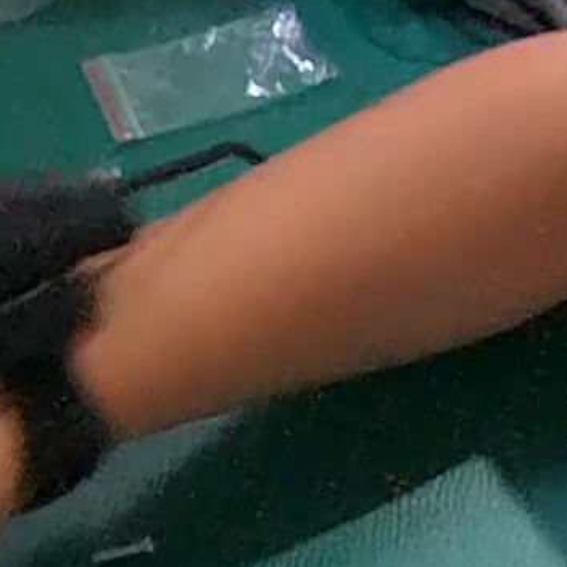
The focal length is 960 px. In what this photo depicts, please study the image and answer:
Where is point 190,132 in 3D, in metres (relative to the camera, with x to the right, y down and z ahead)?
(-0.046, -0.074, 0.480)

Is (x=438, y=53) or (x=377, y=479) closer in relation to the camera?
(x=377, y=479)

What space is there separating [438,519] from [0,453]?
0.160 m

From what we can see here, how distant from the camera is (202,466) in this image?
1.068 ft

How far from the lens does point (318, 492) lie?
0.328 meters

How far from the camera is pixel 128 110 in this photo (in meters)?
0.492

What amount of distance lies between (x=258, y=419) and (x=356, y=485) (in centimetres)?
4.2

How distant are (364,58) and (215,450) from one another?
11.40 inches

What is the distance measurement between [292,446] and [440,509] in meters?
0.056

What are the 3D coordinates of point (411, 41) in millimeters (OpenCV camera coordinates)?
(69, -131, 540)

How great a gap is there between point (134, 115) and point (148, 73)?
0.135ft

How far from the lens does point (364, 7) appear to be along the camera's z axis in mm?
537

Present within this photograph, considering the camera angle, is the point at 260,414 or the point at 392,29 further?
the point at 392,29

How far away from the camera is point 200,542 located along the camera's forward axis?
1.063ft

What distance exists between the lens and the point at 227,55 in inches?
20.22

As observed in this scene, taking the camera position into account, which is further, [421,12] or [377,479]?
[421,12]

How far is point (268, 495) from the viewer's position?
1.070 feet

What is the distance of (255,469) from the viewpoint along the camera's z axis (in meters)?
0.326

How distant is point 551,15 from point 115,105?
0.744 ft

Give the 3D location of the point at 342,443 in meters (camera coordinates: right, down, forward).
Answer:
(0.020, 0.056, 0.333)

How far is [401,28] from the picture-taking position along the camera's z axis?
1.763 ft
